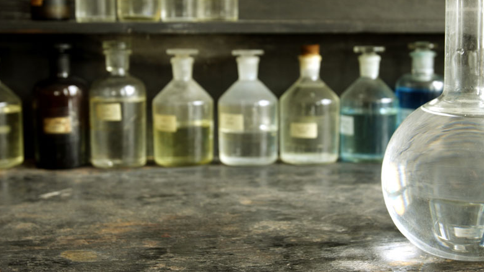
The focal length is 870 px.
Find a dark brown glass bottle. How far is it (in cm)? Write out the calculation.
Position in the image: (60, 116)
Edges: (60, 44), (60, 168)
Apparent span = 168 - 44 = 124 px
True span ≈ 17.0 cm
Distance from the camera = focal length · true span / apparent span = 870 · 17.0 / 124 = 119.3 cm
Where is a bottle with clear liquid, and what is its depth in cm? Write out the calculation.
Position in the image: (118, 113)
Edges: (116, 41), (118, 166)
Apparent span = √((118 - 116)² + (166 - 41)²) = 125 px
True span ≈ 17.4 cm
Distance from the camera = focal length · true span / apparent span = 870 · 17.4 / 125 = 121.1 cm
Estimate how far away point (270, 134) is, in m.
1.226
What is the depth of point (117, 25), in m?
1.170
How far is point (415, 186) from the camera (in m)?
0.810
